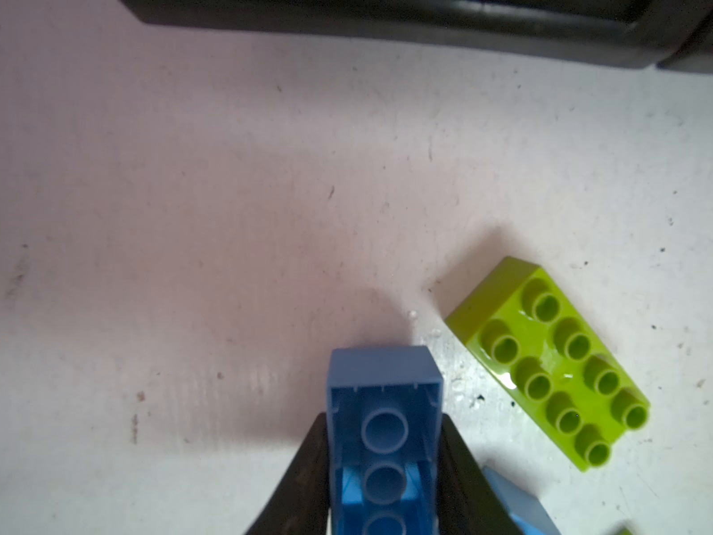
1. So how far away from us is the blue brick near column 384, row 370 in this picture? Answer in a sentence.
The z-distance from the camera to the blue brick near column 384, row 370 is 8.5 centimetres.
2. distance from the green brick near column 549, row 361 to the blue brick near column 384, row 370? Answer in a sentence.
The distance separating the green brick near column 549, row 361 and the blue brick near column 384, row 370 is roughly 5.2 centimetres.
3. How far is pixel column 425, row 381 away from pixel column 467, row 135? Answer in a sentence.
The Euclidean distance from pixel column 425, row 381 to pixel column 467, row 135 measures 7.2 centimetres.
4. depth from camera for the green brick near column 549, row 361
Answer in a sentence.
Seen from the camera, the green brick near column 549, row 361 lies at a depth of 8.8 centimetres.
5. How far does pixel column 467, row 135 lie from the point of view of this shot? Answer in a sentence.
From the lens, pixel column 467, row 135 is about 9.3 centimetres away.
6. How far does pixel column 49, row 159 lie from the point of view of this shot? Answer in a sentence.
Pixel column 49, row 159 has a depth from the camera of 9.3 centimetres.
